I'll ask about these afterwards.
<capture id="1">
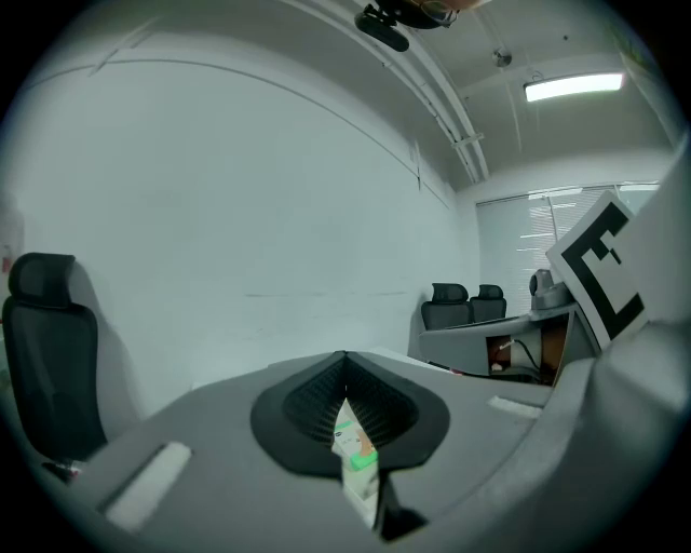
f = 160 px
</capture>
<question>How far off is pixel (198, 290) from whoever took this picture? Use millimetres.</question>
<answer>About 437 mm.</answer>
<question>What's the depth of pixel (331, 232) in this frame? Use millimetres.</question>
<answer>About 780 mm.</answer>
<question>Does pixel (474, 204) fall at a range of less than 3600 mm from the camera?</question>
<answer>Yep.</answer>
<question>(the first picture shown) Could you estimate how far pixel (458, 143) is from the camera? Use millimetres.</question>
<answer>About 1383 mm.</answer>
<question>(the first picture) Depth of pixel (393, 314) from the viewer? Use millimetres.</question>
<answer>About 1086 mm.</answer>
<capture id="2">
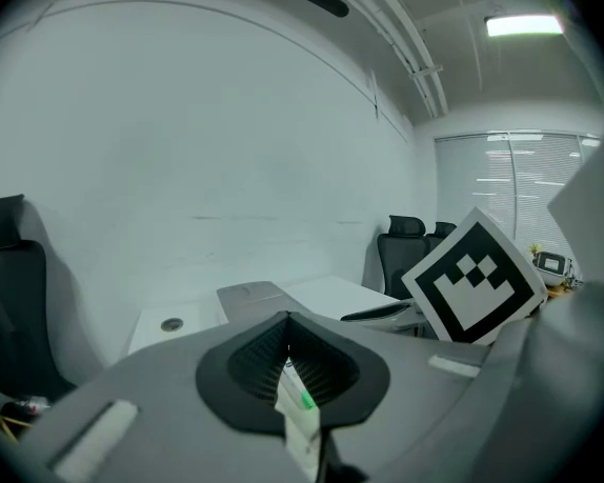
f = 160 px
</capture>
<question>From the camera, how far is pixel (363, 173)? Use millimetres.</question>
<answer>About 1081 mm.</answer>
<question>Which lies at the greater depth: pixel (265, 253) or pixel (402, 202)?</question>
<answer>Pixel (402, 202).</answer>
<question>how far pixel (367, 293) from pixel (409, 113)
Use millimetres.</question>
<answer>About 3130 mm.</answer>
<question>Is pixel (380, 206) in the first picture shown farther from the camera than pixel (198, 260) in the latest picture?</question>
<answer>Yep.</answer>
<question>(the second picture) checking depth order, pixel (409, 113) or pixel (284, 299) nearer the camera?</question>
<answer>Pixel (284, 299).</answer>
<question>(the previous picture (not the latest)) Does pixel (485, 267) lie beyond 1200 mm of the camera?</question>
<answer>Yep.</answer>
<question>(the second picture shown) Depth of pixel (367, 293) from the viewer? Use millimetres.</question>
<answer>About 721 mm.</answer>
